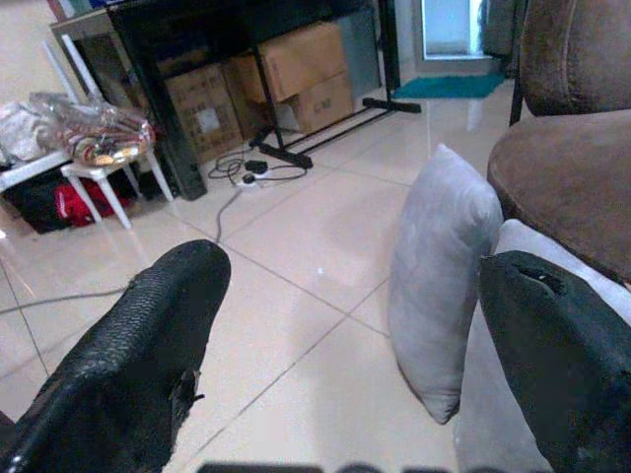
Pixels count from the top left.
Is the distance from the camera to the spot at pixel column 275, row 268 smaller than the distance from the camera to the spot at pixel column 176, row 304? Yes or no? No.
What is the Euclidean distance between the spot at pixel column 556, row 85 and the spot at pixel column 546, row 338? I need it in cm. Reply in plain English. The real-world distance between the spot at pixel column 556, row 85 and the spot at pixel column 546, row 338 is approximately 71.1 centimetres.
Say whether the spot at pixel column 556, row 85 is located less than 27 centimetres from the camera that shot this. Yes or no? No.
